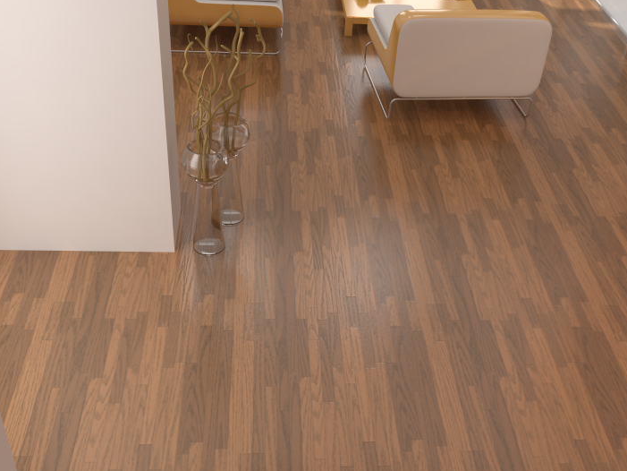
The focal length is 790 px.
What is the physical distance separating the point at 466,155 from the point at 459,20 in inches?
29.6

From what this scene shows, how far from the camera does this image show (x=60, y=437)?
282 centimetres

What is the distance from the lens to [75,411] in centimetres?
292

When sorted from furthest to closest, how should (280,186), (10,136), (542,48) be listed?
(542,48)
(280,186)
(10,136)

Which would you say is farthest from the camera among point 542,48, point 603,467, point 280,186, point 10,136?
point 542,48

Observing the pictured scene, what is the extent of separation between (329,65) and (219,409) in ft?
9.99

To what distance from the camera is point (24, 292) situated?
342 cm

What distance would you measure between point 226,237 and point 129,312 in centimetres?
65

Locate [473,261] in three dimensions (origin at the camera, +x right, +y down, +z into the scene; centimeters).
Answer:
(76, 13, 375)

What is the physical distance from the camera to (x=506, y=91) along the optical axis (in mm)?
4762

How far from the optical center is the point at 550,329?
3404mm

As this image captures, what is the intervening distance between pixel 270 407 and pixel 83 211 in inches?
49.8

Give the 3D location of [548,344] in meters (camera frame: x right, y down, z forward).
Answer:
(1.00, 0.46, 3.33)

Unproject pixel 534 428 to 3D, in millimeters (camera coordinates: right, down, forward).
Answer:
(837, 730, 2956)

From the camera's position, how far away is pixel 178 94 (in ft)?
16.2

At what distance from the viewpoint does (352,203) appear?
13.4 ft

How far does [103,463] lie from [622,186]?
10.2ft

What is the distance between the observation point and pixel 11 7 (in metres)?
2.98

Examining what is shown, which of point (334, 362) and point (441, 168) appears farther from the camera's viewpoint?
point (441, 168)

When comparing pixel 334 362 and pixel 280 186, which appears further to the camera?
pixel 280 186

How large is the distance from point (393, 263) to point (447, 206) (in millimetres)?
588

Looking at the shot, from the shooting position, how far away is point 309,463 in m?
2.78

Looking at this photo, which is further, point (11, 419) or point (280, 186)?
point (280, 186)
